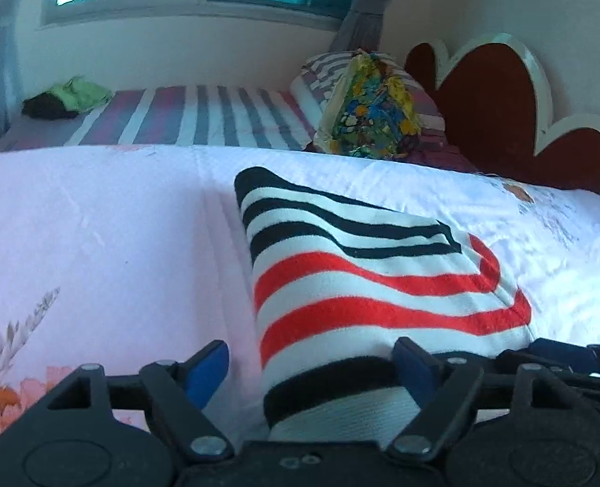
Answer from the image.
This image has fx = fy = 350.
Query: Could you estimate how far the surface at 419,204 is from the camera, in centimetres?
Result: 40.0 centimetres
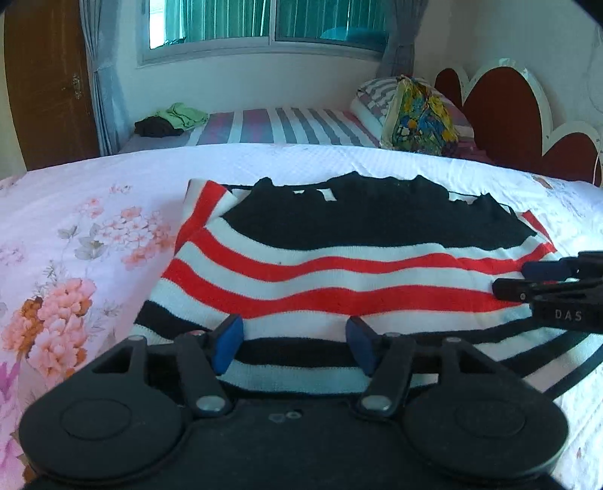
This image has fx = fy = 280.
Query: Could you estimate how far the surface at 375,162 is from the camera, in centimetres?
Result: 38.7 centimetres
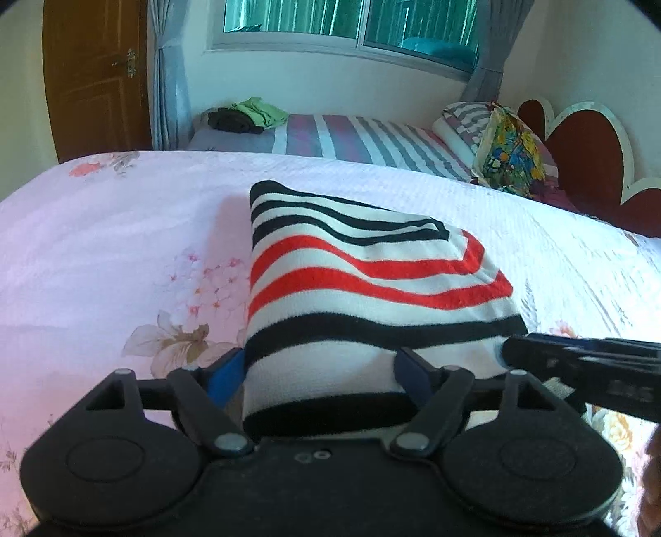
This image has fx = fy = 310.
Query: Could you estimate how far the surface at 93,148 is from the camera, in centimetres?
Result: 144.0 centimetres
